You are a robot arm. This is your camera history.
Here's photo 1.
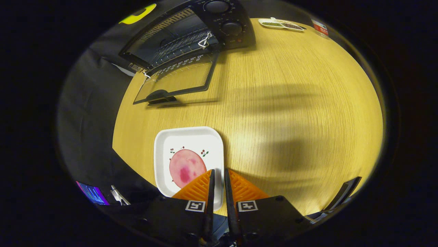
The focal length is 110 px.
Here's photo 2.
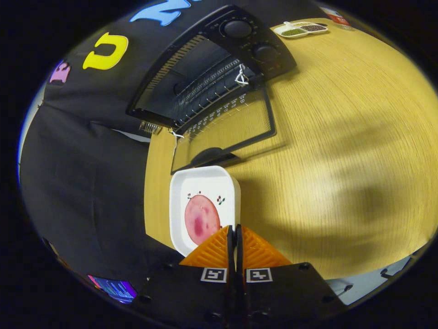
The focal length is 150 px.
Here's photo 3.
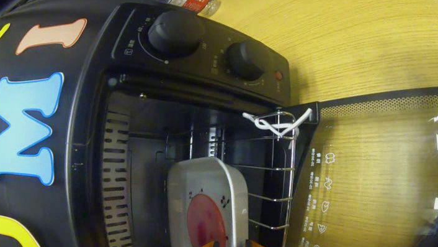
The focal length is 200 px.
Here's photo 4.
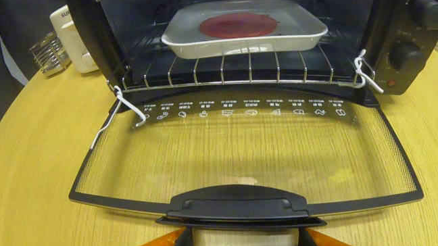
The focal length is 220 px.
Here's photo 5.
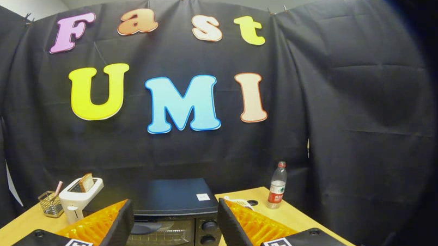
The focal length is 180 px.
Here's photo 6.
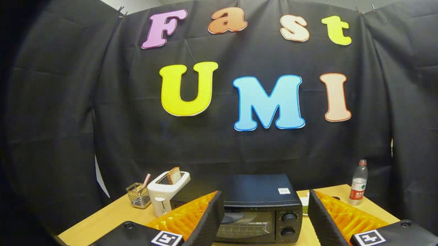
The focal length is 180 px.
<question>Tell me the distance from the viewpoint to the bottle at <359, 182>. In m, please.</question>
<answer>0.471 metres</answer>
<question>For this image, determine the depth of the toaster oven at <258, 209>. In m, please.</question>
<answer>0.355 metres</answer>
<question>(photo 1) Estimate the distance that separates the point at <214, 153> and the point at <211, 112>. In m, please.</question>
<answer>0.079 metres</answer>
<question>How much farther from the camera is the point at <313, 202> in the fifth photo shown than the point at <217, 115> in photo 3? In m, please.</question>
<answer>0.619 metres</answer>
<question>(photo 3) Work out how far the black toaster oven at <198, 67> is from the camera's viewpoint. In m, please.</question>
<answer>0.135 metres</answer>
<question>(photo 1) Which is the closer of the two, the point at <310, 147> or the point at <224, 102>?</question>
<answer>The point at <310, 147></answer>
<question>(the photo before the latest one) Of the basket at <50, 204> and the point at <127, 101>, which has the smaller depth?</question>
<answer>The basket at <50, 204></answer>
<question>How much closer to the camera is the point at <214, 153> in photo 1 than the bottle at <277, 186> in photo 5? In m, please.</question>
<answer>0.462 metres</answer>
